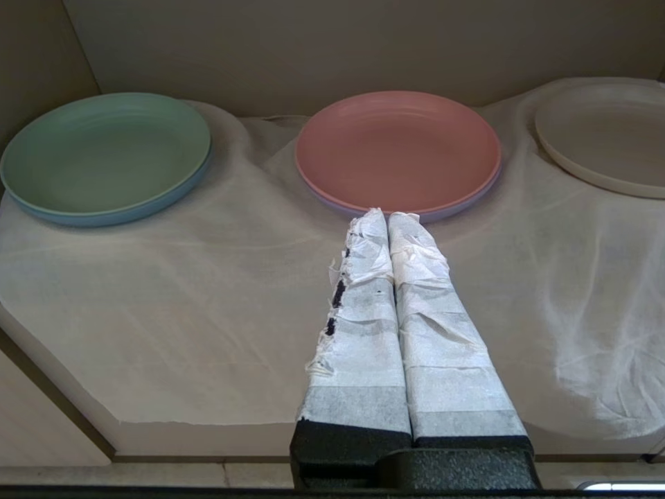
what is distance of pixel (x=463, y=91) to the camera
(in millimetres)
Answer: about 641 millimetres
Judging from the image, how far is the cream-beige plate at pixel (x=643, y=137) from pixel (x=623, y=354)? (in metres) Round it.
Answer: about 0.23 metres
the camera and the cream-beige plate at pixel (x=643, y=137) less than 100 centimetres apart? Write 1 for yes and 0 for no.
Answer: 1
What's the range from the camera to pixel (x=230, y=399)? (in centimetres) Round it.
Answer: about 53 centimetres
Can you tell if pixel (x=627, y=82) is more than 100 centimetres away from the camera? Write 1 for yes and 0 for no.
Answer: 0
